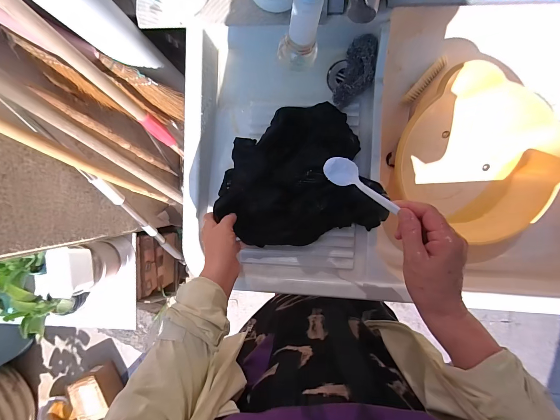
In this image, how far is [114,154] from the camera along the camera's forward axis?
0.606 m

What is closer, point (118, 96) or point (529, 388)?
point (529, 388)

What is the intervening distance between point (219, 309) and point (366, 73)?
0.454m

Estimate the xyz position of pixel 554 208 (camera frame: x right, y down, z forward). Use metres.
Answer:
(0.605, -0.003, 0.600)

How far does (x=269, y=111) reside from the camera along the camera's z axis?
0.547m

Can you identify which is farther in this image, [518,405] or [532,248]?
[532,248]

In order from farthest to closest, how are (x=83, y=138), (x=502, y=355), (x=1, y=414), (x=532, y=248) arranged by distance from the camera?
(x=1, y=414) > (x=532, y=248) > (x=83, y=138) > (x=502, y=355)

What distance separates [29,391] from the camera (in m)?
1.528

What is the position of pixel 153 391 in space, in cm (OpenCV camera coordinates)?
(-13.0, 18.6, 27.9)

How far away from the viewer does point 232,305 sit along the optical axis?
1357 mm

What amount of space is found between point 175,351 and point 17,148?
59.1 cm

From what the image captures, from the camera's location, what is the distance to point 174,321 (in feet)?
1.076

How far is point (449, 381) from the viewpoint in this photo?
0.279 metres

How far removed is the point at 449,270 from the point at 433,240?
0.033m

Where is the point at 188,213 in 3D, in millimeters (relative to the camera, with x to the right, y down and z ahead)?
(-167, 6, 495)

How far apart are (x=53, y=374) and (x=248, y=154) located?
1.900 metres

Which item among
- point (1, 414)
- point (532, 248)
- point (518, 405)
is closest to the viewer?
point (518, 405)

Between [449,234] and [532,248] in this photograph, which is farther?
[532,248]

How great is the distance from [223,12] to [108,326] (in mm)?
1724

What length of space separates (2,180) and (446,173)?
94.8 cm

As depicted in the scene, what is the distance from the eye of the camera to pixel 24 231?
1.986ft

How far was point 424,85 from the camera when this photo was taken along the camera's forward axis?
23.24 inches

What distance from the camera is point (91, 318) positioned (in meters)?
1.508
